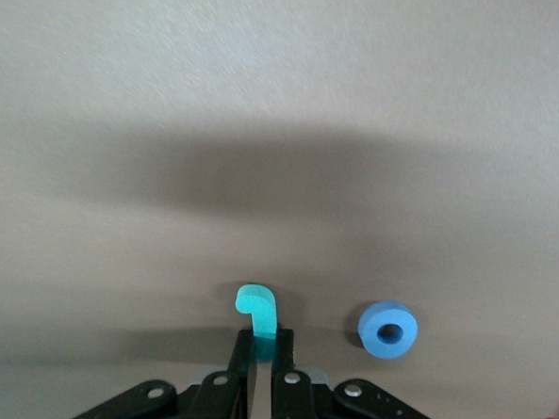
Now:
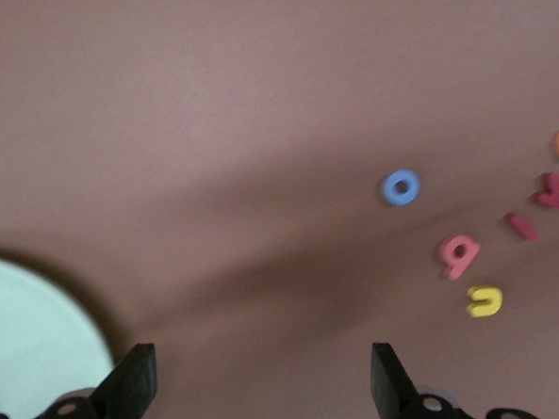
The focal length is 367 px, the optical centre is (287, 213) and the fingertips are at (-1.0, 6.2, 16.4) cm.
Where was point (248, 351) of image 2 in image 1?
out of view
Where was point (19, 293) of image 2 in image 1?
out of view
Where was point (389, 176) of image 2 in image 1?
[381, 312]
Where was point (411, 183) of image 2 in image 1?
[404, 336]
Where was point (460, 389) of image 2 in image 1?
out of view
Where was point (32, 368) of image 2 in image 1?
out of view
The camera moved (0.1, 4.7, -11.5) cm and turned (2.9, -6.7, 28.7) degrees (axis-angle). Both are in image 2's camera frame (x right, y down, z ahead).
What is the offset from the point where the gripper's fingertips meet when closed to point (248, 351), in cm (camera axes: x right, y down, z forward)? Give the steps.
Match in image 1: out of view, so can't triangulate
Estimated depth ≈ 28.5 cm
Right of the camera = (x − centre x) × depth ÷ focal length = (248 − 287) × 28.5 ÷ 367 = -3.0 cm
Down from the camera = (y − centre y) × depth ÷ focal length = (351 − 213) × 28.5 ÷ 367 = 10.7 cm
Offset = (right, down, depth) − fingertips = (-3.0, 10.7, 28.5) − (-1.0, 6.2, 16.4) = (-2.0, 4.5, 12.1) cm
Between the fingers? no
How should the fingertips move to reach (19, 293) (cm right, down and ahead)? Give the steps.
Match in image 1: out of view, so can't triangulate
Estimated depth ≈ 24.7 cm
Right of the camera ≈ -18.3 cm
Down from the camera ≈ 5.5 cm
Offset = (right, down, depth) − fingertips = (-18.3, 5.5, 24.7) − (-1.0, 6.2, 16.4) = (-17.3, -0.7, 8.3) cm
Between the fingers? no
